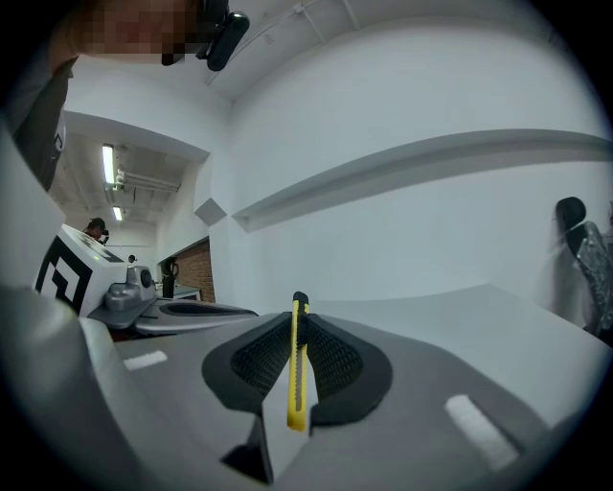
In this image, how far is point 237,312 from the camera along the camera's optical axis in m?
0.118

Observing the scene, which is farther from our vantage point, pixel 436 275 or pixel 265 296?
pixel 265 296

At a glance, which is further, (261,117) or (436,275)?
(261,117)

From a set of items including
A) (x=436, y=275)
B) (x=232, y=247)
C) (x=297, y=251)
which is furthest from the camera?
(x=232, y=247)

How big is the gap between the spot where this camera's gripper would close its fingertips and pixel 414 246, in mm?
813

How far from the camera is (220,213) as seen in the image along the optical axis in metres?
1.189

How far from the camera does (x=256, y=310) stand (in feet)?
4.074

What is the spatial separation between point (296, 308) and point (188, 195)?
294.9 cm

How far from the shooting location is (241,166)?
1167mm

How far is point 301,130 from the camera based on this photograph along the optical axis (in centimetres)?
85.1

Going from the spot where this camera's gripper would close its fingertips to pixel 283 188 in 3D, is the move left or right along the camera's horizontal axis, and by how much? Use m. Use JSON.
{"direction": "left", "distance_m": 0.141}

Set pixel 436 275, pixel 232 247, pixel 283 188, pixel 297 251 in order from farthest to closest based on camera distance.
pixel 232 247 > pixel 297 251 > pixel 283 188 > pixel 436 275

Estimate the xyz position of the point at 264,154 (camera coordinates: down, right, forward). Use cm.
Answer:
(-70.2, -32.2, 101.7)

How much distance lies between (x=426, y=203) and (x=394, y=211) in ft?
0.614

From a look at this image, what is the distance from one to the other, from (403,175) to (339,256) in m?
0.619

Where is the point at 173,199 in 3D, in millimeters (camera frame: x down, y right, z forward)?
(-1038, -3126, 2652)

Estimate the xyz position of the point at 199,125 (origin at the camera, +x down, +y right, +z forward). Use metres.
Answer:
(-1.249, -1.115, 1.058)

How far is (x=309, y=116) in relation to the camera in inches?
32.20

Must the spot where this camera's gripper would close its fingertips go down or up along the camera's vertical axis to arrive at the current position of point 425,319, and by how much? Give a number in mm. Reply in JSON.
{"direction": "down", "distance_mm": 257}

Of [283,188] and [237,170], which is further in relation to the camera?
[237,170]

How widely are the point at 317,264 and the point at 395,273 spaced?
47.9 cm

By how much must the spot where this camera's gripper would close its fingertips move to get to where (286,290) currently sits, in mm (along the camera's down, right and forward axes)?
(304, -137, 970)

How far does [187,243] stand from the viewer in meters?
1.965

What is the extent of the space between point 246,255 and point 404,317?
4.118ft

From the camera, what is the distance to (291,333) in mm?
100

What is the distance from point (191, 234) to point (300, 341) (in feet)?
8.189

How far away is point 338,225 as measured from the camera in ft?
2.916
